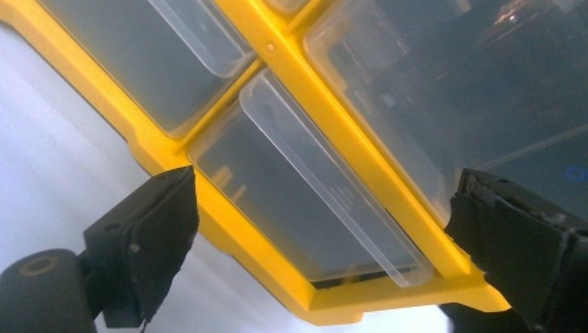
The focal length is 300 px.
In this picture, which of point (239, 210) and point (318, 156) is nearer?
point (318, 156)

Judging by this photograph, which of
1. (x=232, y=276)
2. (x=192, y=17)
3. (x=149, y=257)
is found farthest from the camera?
(x=232, y=276)

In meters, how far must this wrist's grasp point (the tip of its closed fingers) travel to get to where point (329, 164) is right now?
0.013

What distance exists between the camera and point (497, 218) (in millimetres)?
75

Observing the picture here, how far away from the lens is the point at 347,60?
4.07 inches

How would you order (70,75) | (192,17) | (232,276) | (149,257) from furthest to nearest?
1. (232,276)
2. (70,75)
3. (192,17)
4. (149,257)

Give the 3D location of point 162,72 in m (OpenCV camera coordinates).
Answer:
(-0.061, -0.044, 0.141)

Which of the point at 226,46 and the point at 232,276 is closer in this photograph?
the point at 226,46

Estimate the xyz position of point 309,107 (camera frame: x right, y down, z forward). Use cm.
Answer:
(0.6, -2.2, 11.2)

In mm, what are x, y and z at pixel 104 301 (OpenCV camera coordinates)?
(-38, 27, 60)

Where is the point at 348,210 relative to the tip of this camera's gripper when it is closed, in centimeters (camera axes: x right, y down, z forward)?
(1.4, 1.2, 1.4)

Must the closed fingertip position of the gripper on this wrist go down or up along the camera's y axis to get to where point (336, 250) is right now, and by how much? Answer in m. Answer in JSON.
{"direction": "down", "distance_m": 0.038}

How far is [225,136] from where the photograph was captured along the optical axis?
5.75 inches

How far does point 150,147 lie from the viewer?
159 mm

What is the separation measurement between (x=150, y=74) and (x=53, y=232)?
0.085 meters

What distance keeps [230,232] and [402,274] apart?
9.2cm

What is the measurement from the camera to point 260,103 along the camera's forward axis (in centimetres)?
11.5

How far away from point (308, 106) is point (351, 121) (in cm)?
1.7

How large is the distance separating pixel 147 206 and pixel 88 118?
0.135 metres

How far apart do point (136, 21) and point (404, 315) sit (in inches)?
11.88

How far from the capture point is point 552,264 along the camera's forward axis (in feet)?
0.203

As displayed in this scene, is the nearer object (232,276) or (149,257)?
(149,257)

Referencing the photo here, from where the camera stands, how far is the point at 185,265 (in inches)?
6.69

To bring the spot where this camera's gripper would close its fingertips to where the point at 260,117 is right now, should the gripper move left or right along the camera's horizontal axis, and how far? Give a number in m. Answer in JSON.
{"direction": "left", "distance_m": 0.022}

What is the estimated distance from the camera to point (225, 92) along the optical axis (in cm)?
12.7

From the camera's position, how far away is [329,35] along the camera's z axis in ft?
0.331

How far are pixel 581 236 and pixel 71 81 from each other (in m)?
0.207
